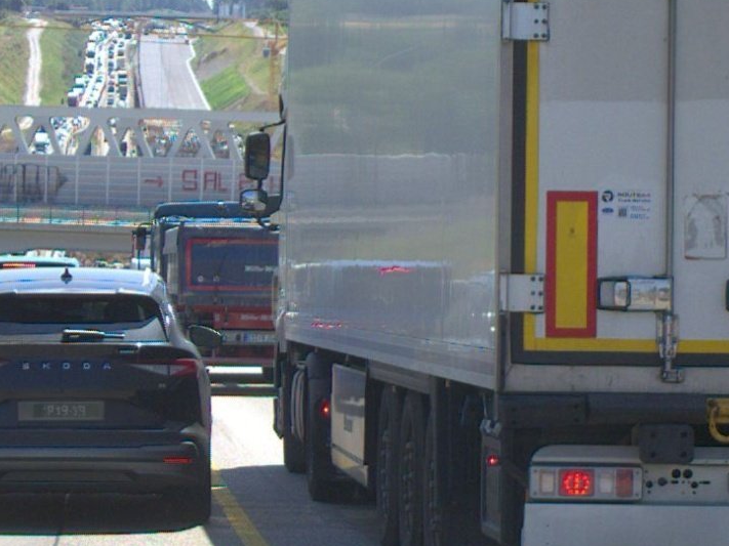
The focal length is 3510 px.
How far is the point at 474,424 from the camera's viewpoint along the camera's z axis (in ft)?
51.7

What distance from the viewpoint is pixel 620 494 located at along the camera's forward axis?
13307 mm

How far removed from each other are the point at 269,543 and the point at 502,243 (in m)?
6.09

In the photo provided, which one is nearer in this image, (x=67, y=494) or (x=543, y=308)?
(x=543, y=308)

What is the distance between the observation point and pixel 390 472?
2081 centimetres

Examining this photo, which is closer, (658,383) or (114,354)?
(658,383)

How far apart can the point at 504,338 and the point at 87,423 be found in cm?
667

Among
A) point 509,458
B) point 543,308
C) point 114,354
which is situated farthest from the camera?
point 114,354

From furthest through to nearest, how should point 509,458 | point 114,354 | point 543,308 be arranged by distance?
point 114,354 → point 509,458 → point 543,308

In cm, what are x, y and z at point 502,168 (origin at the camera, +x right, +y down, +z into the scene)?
(56, -42, 1427)

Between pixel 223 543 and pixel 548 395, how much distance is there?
24.1 feet

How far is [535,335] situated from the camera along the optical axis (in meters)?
13.3

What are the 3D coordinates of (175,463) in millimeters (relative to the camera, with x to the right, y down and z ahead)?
(-1111, 1118, 20692)

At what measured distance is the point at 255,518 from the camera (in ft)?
74.2

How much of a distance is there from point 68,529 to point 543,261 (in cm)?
884

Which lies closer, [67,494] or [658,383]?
[658,383]

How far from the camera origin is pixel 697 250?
1319 cm

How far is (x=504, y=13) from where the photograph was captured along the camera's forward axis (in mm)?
14348

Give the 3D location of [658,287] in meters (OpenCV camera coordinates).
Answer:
(1.09, 0.05, 13.21)

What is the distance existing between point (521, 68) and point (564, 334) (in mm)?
1132

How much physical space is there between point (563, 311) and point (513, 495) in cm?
273

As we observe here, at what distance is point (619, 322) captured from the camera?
13186mm

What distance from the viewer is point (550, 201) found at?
13.2 metres
